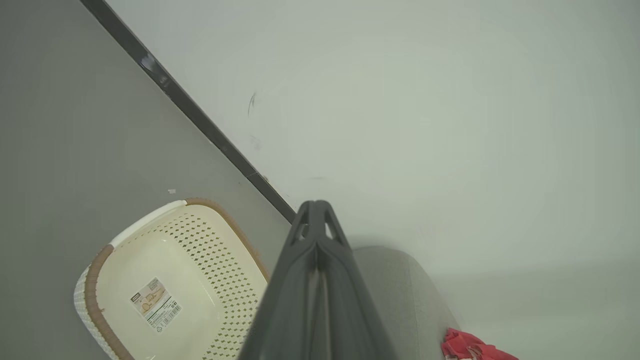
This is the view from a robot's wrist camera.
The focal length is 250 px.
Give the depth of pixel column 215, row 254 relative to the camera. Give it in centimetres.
45
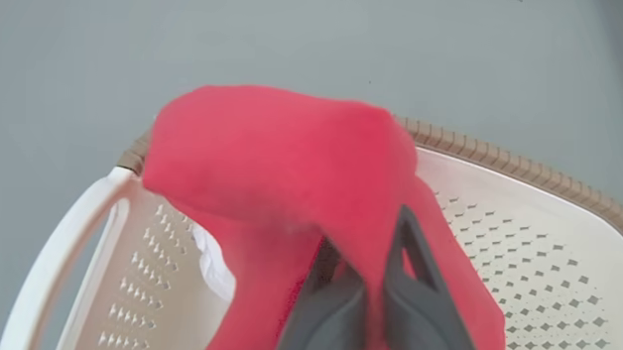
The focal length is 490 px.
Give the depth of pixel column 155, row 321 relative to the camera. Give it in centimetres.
29
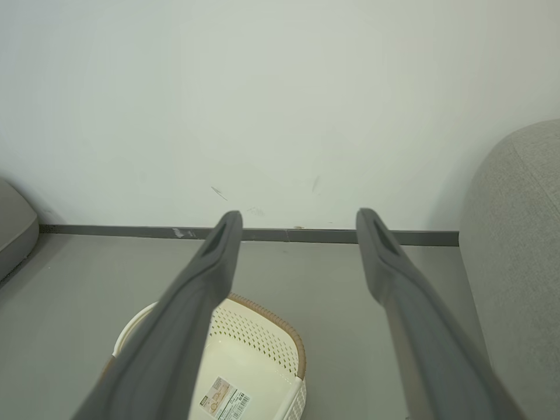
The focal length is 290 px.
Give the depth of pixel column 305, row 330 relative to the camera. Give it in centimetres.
56
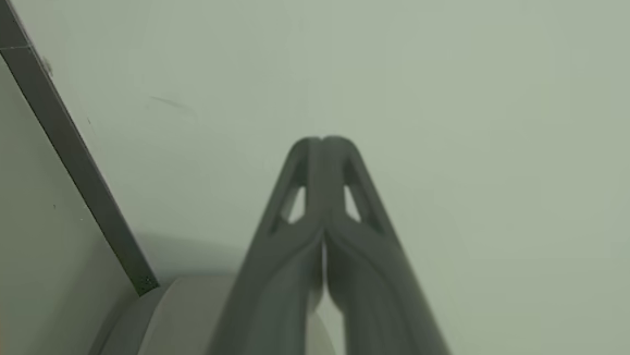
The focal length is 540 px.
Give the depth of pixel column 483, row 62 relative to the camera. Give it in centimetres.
55
